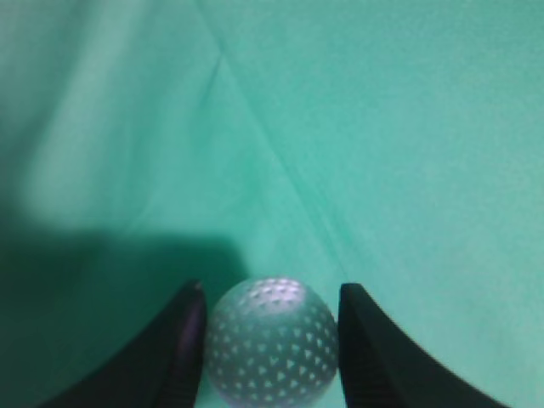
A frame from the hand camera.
Identify whichever of the spot at pixel (97, 384) and the spot at pixel (264, 388) lies farther from the camera. Answer: spot at pixel (264, 388)
Depth to the spot at pixel (280, 356), please. (Unit: m) Answer: 0.111
Determine the distance from the spot at pixel (354, 373) to the spot at pixel (280, 356). (Unit: m) Answer: 0.023
Estimate the camera's range to the spot at pixel (354, 373). (Unit: m) Answer: 0.096
Distance from the spot at pixel (264, 388) to the spot at pixel (367, 363)? (Unit: m) Answer: 0.037
The spot at pixel (367, 363) — depth? (Unit: m) Answer: 0.086
